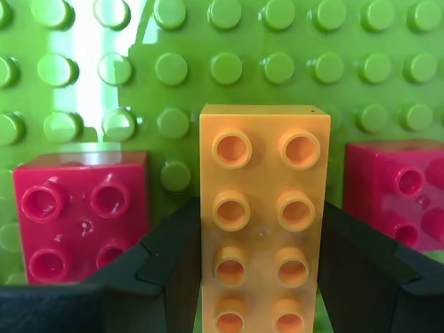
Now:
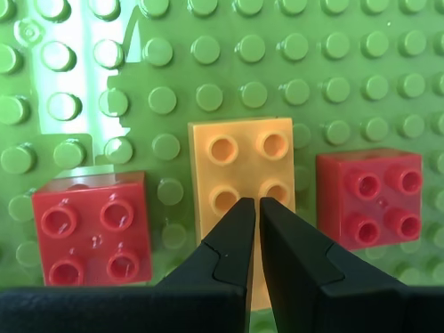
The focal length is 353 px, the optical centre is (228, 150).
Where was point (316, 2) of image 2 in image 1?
out of view
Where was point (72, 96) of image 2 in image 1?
[68, 59]
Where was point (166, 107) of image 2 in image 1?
[176, 77]
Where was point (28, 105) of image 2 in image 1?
[16, 67]
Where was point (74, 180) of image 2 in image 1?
[65, 156]
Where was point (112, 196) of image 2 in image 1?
[107, 177]
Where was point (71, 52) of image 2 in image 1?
[69, 7]
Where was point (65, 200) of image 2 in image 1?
[52, 179]
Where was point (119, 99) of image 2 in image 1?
[122, 65]
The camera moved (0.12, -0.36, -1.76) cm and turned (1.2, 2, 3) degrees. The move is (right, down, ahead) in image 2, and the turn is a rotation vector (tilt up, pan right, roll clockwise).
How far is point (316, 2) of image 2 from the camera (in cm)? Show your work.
In image 1: out of view, so can't triangulate
Depth by eye ≈ 12.8 cm
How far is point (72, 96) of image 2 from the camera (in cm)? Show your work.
In image 1: (68, 59)
Lens distortion: small
With the camera's turn undone = (68, 59) rotated by (-1.2, -2, -3) degrees = (49, 74)
Parallax in x = 49 - 72 = -23 px
Pixels from centre = 49 - 228 = -179 px
Depth = (focal length · move right - pixels from centre · move ahead) / parallax = (353 · 0.12 - (-179) · (-1.76)) / (-23) = (42.36 - 315.04) / (-23) = -272.68 / (-23) = 11.9 cm
